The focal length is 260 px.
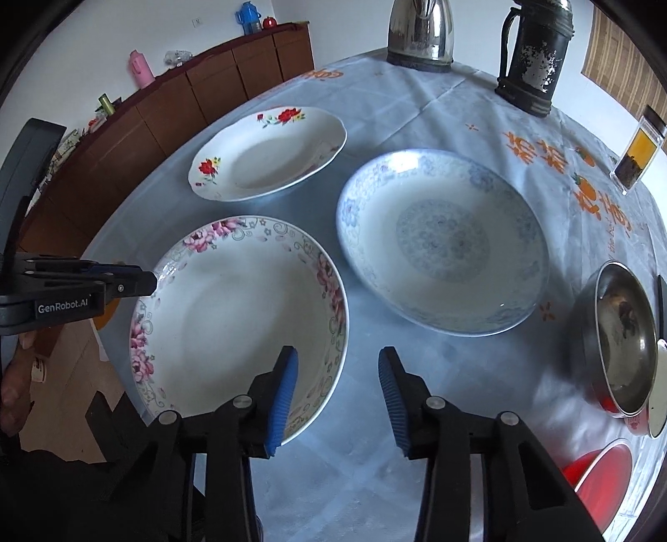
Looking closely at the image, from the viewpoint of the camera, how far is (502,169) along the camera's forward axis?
236mm

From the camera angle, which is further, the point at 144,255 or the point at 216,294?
the point at 144,255

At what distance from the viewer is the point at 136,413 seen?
0.512 ft

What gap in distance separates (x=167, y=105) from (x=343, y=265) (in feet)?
6.148

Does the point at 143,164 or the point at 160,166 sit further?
the point at 143,164

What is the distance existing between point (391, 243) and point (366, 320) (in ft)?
0.213

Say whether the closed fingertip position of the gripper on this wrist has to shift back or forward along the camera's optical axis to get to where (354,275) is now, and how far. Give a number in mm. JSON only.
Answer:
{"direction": "forward", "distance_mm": 63}

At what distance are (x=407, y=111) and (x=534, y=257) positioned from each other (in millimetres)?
275

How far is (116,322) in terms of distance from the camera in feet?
0.636

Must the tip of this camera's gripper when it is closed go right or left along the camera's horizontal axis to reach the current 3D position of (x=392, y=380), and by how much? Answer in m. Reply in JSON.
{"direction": "right", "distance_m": 0.021}

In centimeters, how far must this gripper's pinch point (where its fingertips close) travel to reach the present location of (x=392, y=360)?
3.6

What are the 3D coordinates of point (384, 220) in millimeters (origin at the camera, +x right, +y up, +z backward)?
(40, 55, -204)

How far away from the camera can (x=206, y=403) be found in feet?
0.500

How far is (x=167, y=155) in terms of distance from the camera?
1355mm

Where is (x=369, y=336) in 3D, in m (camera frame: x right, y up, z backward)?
(0.023, -0.034, -0.173)

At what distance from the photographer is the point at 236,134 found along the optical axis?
0.879 feet

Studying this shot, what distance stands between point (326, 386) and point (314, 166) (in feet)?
0.613

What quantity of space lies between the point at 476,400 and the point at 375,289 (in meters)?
0.108

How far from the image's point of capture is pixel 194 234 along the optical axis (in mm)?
185

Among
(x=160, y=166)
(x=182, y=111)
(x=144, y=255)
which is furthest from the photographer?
(x=182, y=111)

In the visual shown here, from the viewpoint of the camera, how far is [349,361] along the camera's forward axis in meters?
0.167

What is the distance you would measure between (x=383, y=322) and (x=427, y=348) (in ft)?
0.117

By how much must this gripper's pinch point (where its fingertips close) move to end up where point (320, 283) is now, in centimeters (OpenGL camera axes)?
(-1.2, 3.9, -4.5)

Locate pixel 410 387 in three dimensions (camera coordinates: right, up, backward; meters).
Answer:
(0.027, -0.036, -0.084)

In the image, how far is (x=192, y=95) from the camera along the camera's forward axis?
1.191 metres

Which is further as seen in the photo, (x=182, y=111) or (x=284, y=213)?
(x=182, y=111)

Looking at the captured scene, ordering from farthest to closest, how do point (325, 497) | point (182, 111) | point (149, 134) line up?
1. point (182, 111)
2. point (149, 134)
3. point (325, 497)
